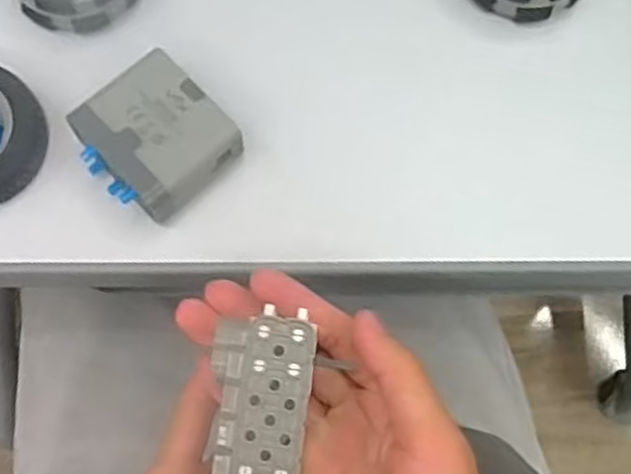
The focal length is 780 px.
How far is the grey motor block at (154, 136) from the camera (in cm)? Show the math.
Edges: (104, 86), (204, 191)
Physical span ≈ 6.1 cm
Apparent span = √((204 - 104)² + (191 - 86)²) = 145 px
Distance = focal length · physical span / apparent span = 780 · 6.1 / 145 = 32.8 cm
